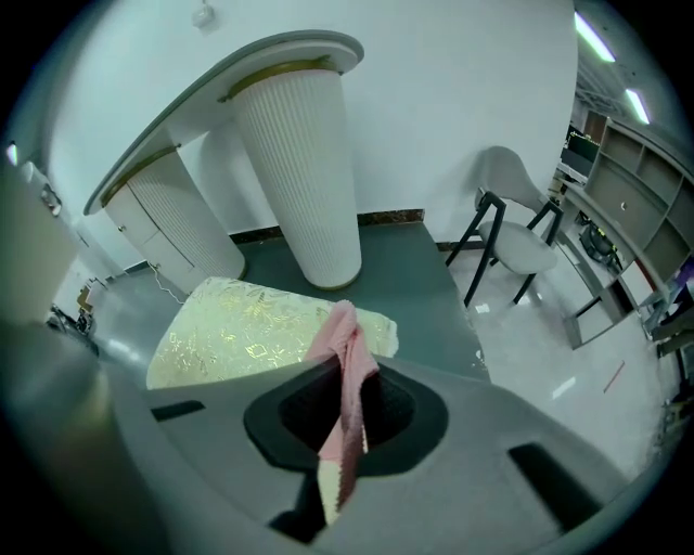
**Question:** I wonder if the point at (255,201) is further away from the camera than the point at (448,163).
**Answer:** Yes

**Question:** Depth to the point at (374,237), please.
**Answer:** Around 91.9cm

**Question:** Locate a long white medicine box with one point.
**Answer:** I don't see any long white medicine box in this image.

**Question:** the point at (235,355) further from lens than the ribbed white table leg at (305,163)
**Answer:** No

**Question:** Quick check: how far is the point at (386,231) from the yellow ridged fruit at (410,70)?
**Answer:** I can't spot any yellow ridged fruit.

